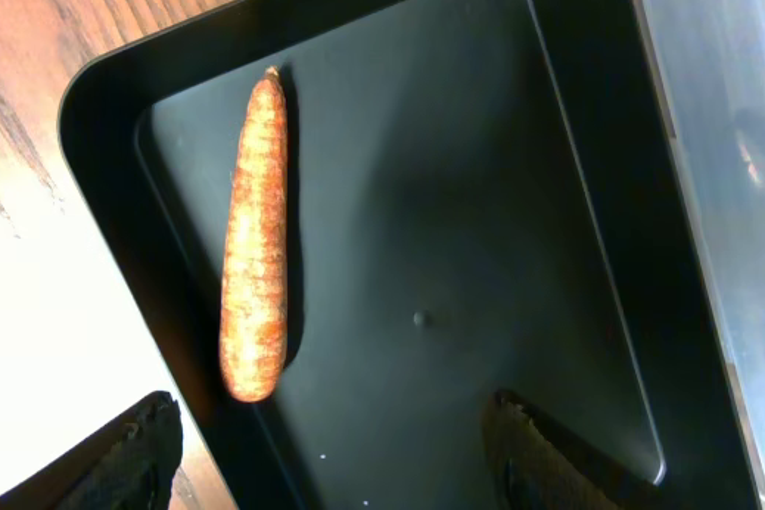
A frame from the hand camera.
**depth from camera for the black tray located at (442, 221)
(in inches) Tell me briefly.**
8.0 inches from the camera.

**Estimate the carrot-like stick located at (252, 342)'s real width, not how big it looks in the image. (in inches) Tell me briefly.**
About 0.9 inches.

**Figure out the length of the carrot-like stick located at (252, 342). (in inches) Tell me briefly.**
About 4.7 inches, I think.

